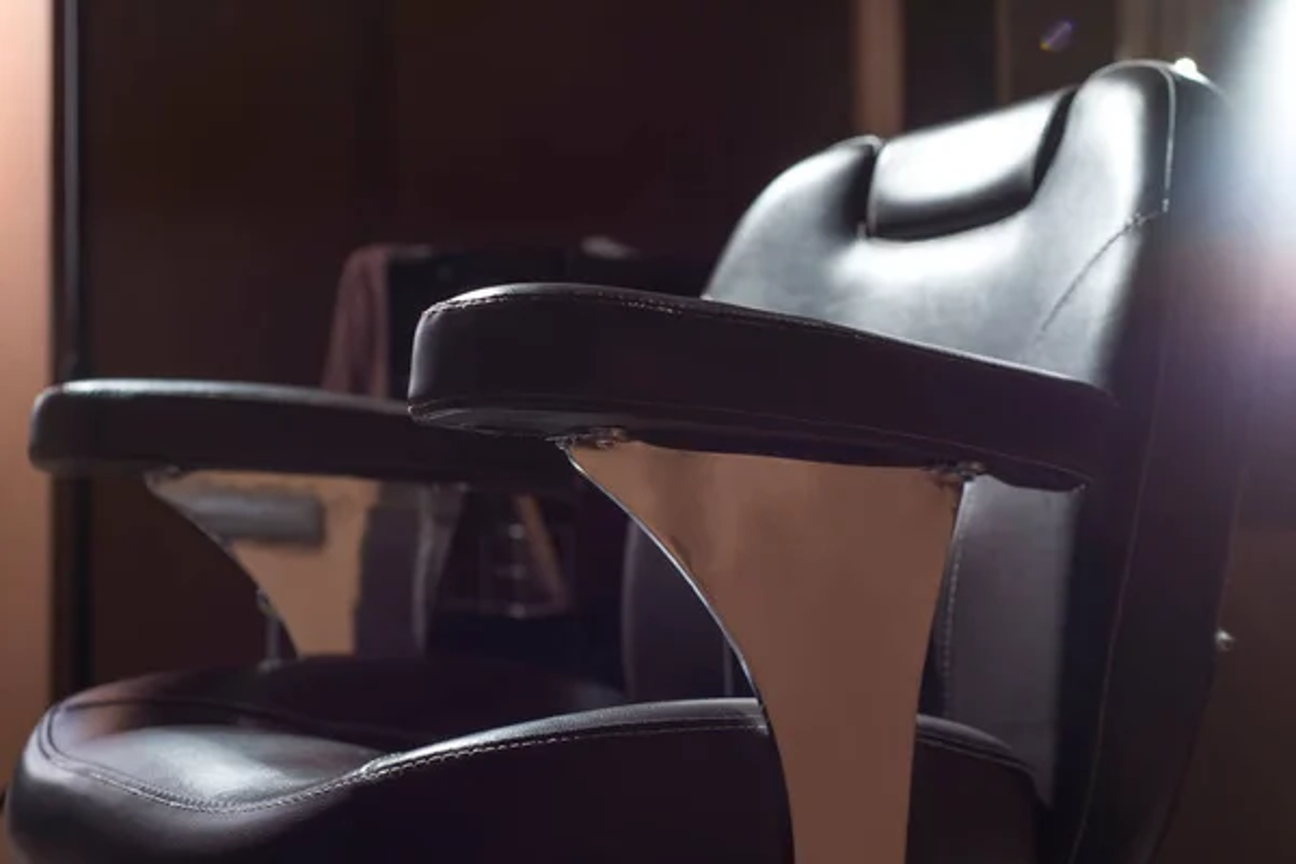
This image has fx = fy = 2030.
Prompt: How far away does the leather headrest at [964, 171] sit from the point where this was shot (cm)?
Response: 158.6

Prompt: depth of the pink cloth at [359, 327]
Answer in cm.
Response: 245.0

